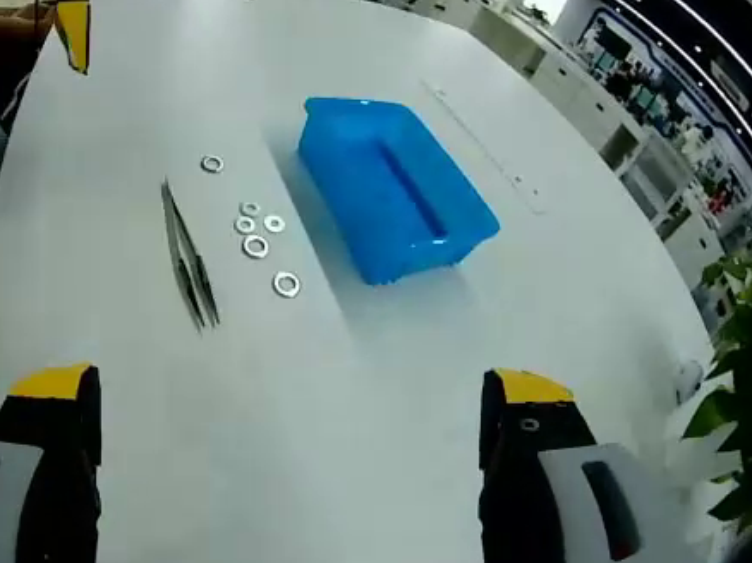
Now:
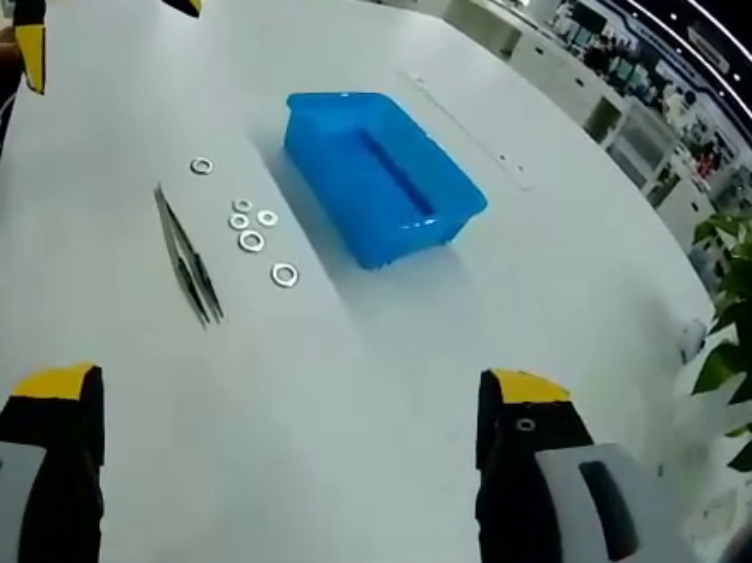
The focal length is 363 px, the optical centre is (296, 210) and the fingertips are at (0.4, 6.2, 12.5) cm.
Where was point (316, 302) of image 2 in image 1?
[318, 315]
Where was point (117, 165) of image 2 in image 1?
[127, 157]
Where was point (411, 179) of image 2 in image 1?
[424, 195]
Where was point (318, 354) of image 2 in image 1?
[314, 368]
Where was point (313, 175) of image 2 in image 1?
[325, 183]
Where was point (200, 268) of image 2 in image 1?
[201, 271]
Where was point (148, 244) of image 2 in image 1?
[150, 242]
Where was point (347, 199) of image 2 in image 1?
[358, 211]
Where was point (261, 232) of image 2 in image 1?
[267, 238]
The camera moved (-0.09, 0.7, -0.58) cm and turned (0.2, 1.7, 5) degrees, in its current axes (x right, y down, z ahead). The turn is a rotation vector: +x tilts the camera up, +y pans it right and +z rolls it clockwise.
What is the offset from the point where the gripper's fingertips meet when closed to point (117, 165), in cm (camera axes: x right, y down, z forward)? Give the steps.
Same point in image 1: (127, 157)
Lens distortion: too large to triangulate
Depth ≈ 27.9 cm
Right of the camera ≈ -15.1 cm
Down from the camera ≈ -3.8 cm
From the fingertips = (right, down, depth) - fingertips = (-15.1, -3.8, 27.9) - (0.4, 6.2, 12.5) = (-15.5, -10.0, 15.4) cm
Is that point where the fingertips would close? no
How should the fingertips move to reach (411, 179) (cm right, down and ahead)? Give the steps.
Same point in image 1: (424, 195)
Lens distortion: small
With the camera's turn undone = (424, 195) rotated by (-0.2, -1.7, -5) degrees = (410, 186)
Disparity in y = 186 - 179 = 7 px, too small to triangulate
Depth ≈ 34.6 cm
Right of the camera ≈ 11.4 cm
Down from the camera ≈ -3.0 cm
From the fingertips = (right, down, depth) - fingertips = (11.4, -3.0, 34.6) - (0.4, 6.2, 12.5) = (11.0, -9.2, 22.1) cm
Is that point where the fingertips would close? no
